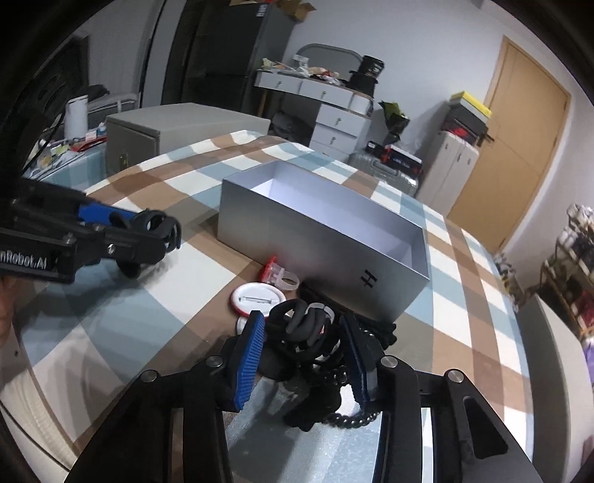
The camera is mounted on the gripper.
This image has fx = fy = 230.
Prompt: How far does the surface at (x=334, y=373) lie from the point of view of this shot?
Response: 11.1 cm

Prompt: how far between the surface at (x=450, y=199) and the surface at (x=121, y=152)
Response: 176.4 cm

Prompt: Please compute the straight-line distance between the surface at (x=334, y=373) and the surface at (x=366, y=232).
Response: 17.7 cm

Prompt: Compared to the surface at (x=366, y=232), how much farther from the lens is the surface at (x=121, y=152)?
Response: 15.4 cm

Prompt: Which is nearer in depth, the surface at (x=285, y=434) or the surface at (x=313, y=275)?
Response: The surface at (x=285, y=434)

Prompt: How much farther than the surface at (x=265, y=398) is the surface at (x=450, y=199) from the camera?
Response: 120.6 cm

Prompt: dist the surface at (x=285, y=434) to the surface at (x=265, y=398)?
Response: 2.6 cm

